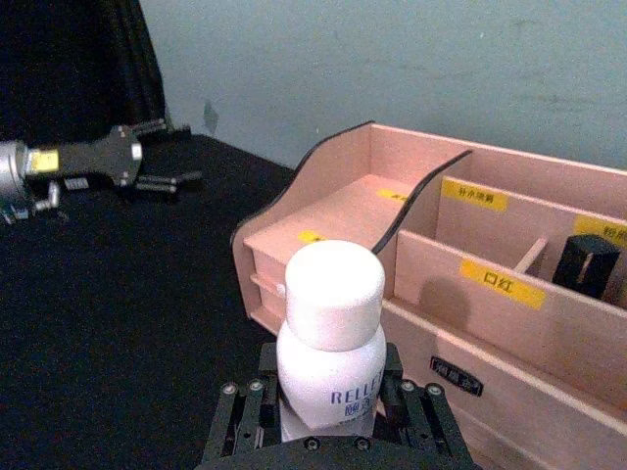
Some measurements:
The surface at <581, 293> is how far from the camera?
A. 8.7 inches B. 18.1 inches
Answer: A
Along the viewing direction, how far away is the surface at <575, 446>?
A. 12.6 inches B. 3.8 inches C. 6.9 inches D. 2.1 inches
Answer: C
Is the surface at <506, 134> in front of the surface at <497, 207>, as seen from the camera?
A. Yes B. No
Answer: B
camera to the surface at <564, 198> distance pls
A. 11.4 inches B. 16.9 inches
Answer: A
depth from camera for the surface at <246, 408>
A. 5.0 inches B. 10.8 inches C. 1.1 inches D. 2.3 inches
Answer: A
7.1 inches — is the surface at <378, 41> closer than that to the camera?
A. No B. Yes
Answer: A
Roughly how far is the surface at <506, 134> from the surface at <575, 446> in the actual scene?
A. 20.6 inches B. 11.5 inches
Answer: B
